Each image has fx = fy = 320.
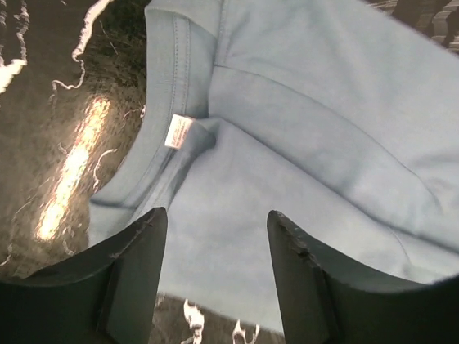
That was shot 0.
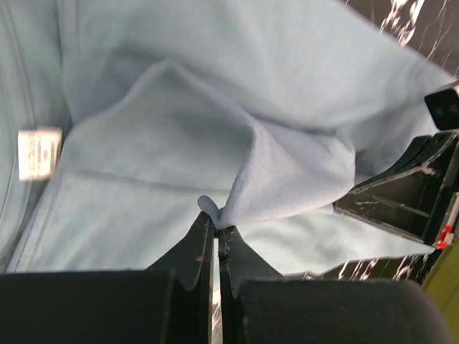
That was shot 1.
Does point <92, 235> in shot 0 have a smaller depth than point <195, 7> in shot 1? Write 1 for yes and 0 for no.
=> 0
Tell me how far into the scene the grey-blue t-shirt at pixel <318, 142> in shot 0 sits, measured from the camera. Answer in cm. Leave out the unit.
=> 26.6
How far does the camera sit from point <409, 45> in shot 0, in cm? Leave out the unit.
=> 26.3
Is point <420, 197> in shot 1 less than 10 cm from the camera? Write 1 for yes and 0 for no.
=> 0
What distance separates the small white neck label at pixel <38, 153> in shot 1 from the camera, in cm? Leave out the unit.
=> 16.3
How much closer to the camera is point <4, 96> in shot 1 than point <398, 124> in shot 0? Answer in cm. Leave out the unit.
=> 12.6
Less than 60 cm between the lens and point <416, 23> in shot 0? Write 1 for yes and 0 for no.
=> 1
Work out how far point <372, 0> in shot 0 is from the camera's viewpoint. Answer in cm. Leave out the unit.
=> 25.0
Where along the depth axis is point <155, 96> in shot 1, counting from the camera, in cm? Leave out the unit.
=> 19.0
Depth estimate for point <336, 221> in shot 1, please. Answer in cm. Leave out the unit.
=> 35.8
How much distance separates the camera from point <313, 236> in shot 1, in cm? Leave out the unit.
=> 33.9
